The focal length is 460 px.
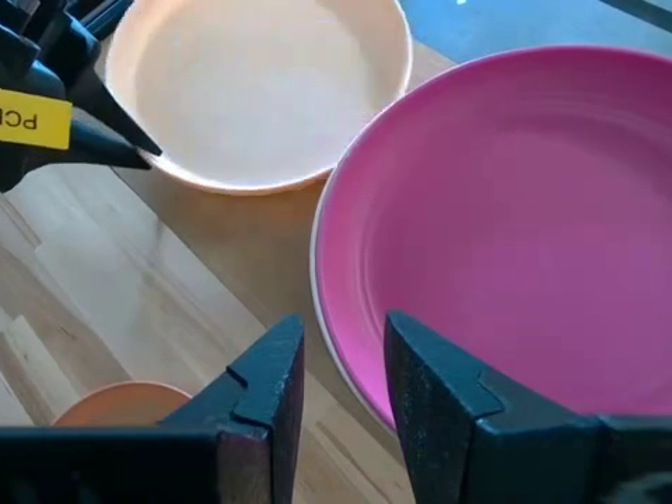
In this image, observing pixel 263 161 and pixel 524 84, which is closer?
pixel 524 84

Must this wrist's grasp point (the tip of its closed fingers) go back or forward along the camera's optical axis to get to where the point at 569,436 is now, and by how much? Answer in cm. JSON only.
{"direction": "back", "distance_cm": 6.5}

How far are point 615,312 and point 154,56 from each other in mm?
312

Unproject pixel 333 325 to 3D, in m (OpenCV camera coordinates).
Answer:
(-0.001, 0.032, 0.195)

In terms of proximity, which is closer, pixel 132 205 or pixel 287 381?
pixel 287 381

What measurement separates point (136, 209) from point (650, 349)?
422 millimetres

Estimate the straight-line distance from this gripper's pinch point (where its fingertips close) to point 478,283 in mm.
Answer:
125

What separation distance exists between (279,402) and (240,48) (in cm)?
29.9

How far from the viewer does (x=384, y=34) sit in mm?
289

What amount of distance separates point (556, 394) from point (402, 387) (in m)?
0.14

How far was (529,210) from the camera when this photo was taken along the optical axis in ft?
0.73

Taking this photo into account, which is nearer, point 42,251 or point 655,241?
point 655,241

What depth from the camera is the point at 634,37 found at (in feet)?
4.88

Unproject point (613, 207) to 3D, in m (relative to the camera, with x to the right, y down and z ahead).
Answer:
(0.126, -0.020, 0.216)

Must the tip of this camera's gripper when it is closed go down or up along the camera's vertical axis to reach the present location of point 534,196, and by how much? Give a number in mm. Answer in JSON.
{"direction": "up", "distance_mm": 45}

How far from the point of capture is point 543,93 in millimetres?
224

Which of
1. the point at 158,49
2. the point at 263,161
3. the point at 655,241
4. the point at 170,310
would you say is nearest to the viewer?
the point at 655,241

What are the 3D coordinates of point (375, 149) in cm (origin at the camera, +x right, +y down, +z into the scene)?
(1.9, -5.1, 22.6)

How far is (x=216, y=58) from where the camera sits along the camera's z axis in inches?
12.05

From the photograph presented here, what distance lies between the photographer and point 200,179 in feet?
0.88

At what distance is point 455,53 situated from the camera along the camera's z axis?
152.8cm

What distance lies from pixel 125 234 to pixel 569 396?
1.298 feet

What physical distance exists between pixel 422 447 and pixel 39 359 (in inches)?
16.98

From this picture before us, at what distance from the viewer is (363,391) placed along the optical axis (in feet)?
0.60

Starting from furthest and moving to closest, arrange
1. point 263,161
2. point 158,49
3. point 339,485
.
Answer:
1. point 339,485
2. point 158,49
3. point 263,161

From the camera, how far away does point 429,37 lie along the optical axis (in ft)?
5.13

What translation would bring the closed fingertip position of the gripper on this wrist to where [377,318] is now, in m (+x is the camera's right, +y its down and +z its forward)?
(0.016, 0.011, 0.098)
